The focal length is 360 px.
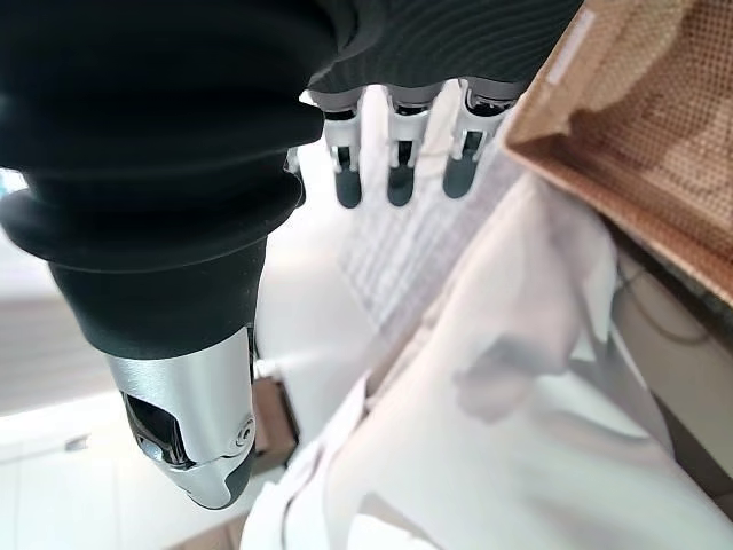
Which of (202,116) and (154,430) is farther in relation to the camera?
(154,430)

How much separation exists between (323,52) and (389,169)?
0.336 ft

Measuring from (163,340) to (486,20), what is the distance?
96mm

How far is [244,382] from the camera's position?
0.08 metres

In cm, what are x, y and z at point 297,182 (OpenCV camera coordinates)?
(-1.1, -2.2, 7.3)

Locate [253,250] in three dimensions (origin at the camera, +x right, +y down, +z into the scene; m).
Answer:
(-0.020, -0.008, 0.074)

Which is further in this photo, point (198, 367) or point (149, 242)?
point (198, 367)

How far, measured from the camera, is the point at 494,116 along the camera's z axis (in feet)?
0.47

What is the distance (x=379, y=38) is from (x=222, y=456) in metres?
0.11

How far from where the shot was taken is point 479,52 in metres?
0.09

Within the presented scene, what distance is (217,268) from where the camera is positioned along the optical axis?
0.07m

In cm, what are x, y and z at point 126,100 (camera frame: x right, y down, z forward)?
(-2.9, -2.5, 4.7)

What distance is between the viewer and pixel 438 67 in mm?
95

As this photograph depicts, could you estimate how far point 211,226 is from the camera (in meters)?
0.06

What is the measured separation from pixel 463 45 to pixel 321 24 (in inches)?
1.68

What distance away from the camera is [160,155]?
4.9cm

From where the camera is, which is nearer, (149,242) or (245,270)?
(149,242)

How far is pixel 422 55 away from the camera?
0.09m

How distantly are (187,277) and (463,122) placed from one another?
0.443 ft

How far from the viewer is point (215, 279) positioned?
0.07 meters

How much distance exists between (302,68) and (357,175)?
98mm
